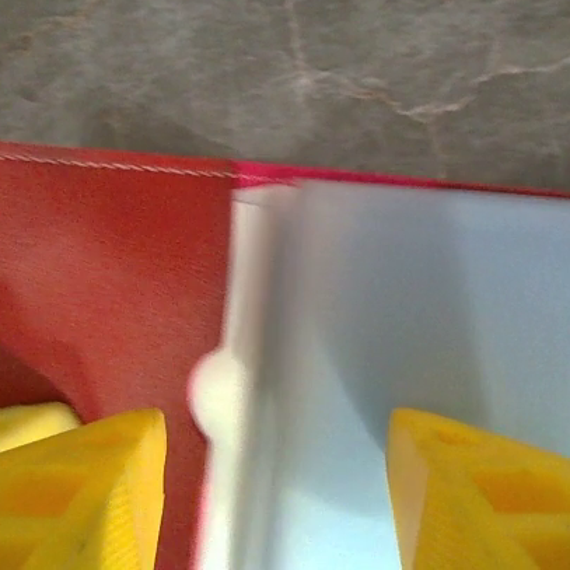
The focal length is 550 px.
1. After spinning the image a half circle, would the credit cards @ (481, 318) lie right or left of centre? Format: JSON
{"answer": "left"}
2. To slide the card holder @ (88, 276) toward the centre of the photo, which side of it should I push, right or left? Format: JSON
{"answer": "left"}
